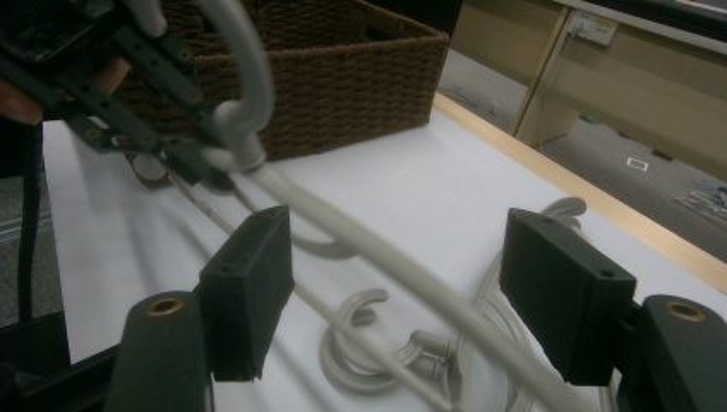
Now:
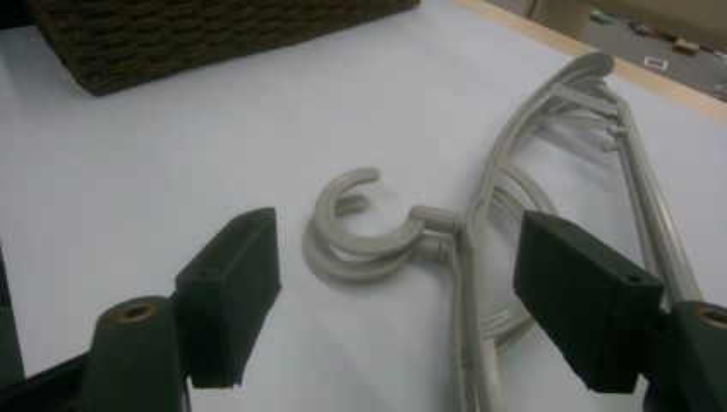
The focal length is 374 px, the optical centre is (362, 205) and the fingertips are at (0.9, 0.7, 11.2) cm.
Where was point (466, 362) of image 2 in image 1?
out of view
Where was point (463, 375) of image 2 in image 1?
out of view
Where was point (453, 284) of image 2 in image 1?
[443, 401]
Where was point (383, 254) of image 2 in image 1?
[387, 370]
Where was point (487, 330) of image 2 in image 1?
out of view
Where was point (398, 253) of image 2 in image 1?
[400, 370]
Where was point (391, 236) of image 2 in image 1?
[396, 355]
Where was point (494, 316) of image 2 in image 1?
out of view
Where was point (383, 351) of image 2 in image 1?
out of view
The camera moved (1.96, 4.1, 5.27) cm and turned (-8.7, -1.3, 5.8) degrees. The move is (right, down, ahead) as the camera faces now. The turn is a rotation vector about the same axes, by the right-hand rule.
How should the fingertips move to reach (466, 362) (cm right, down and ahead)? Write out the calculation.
In image 1: out of view, so can't triangulate
Estimated depth ≈ 16.2 cm
Right of the camera = (x - centre x) · depth / focal length = (466 - 362) · 16.2 / 374 = 4.5 cm
Down from the camera = (y - centre y) · depth / focal length = (362 - 205) · 16.2 / 374 = 6.8 cm
From the fingertips = (right, down, depth) - fingertips = (4.5, 6.8, 16.2) - (0.9, 0.7, 11.2) = (3.6, 6.1, 5.0) cm
Between the fingers? no
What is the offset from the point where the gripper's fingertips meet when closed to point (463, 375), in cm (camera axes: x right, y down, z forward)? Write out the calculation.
In image 1: out of view, so can't triangulate
Estimated depth ≈ 16.0 cm
Right of the camera = (x - centre x) · depth / focal length = (463 - 362) · 16.0 / 374 = 4.3 cm
Down from the camera = (y - centre y) · depth / focal length = (375 - 205) · 16.0 / 374 = 7.3 cm
From the fingertips = (right, down, depth) - fingertips = (4.3, 7.3, 16.0) - (0.9, 0.7, 11.2) = (3.4, 6.6, 4.8) cm
Between the fingers? no
